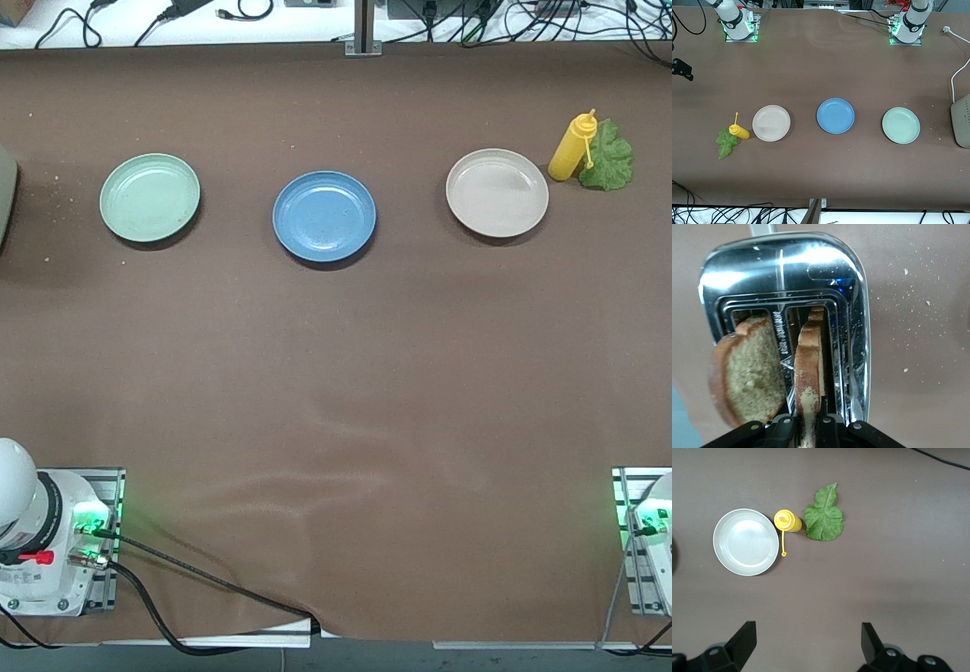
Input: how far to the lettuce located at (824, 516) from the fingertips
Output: about 412 mm
